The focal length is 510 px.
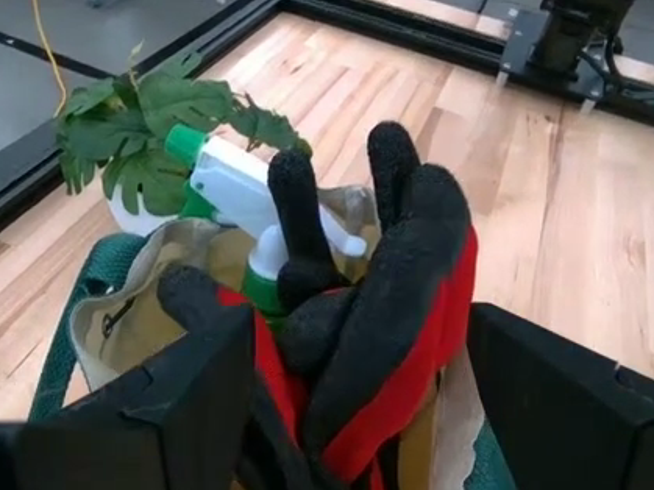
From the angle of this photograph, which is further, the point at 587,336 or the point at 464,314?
the point at 587,336

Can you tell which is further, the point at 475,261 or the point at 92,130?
the point at 92,130

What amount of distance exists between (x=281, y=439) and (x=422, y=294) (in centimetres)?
6.3

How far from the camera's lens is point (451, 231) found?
171 millimetres

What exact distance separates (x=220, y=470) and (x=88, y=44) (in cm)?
247.1

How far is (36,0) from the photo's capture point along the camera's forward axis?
2319 mm

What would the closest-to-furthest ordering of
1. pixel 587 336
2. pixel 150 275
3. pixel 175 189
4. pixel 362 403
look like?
pixel 362 403
pixel 150 275
pixel 175 189
pixel 587 336

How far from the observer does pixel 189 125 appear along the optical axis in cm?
29.1

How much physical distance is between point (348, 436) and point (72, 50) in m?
2.392

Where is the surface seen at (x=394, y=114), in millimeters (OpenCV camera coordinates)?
(73, -142, 550)

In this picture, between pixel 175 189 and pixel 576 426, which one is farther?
pixel 175 189

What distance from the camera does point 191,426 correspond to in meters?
0.070

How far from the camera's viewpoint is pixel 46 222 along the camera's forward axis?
1.271 feet

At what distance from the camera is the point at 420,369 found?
0.163 meters

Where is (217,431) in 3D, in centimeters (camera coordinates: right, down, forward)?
(-1.8, 3.0, 8.1)

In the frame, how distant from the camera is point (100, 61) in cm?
206.9

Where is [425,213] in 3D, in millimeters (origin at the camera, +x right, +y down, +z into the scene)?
(34, -11, 174)

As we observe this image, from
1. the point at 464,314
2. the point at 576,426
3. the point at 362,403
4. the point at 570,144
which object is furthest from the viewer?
the point at 570,144

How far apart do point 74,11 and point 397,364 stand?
2711 millimetres

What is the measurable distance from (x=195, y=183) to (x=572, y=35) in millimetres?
553

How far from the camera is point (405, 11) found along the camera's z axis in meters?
0.686

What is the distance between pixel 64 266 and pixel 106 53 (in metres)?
2.082

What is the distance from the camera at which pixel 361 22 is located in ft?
2.178
